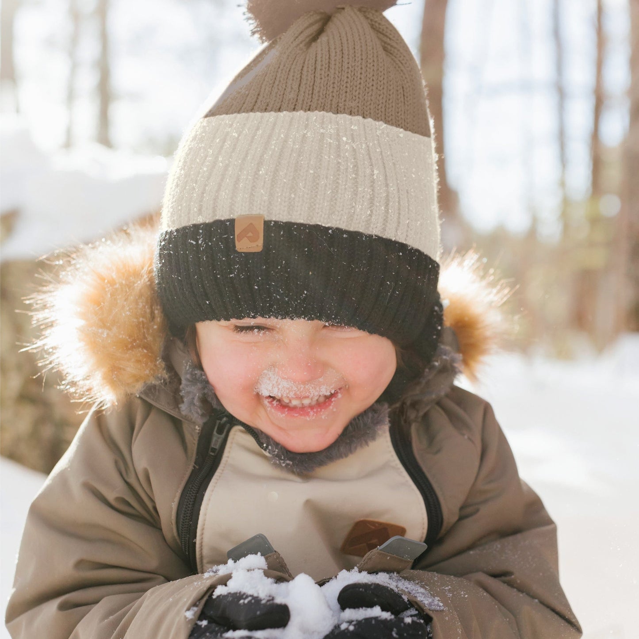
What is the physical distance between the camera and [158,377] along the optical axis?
134cm

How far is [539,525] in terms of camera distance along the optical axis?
143 centimetres

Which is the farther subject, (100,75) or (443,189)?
(100,75)

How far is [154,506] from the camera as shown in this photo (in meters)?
1.27

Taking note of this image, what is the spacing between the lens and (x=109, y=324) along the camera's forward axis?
1302 millimetres

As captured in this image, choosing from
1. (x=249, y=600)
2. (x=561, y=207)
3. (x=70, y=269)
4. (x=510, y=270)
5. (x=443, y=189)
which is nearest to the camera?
(x=249, y=600)

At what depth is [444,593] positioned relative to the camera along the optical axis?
113cm

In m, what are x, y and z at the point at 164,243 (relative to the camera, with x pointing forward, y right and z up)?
(1.28, -0.32, 0.16)

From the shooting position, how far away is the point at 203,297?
3.95 ft

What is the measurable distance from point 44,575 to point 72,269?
67cm

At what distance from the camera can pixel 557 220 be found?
9.87 meters

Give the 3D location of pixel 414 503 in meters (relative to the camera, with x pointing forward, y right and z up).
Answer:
(1.33, 0.20, -0.39)

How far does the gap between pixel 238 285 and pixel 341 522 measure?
558 mm

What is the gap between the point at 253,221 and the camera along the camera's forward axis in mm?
1159

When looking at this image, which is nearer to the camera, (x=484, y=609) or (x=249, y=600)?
(x=249, y=600)

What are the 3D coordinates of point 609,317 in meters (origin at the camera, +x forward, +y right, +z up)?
(8.56, 3.99, 0.03)

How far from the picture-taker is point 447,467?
1.39 meters

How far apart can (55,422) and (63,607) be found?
4.54 ft

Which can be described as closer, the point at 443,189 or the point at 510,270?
the point at 443,189

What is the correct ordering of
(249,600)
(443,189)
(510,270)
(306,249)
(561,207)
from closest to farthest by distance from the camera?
(249,600), (306,249), (443,189), (561,207), (510,270)

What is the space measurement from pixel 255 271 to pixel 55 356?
21.6 inches

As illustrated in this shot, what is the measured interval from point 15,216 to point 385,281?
6.10ft

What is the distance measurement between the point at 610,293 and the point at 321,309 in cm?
855
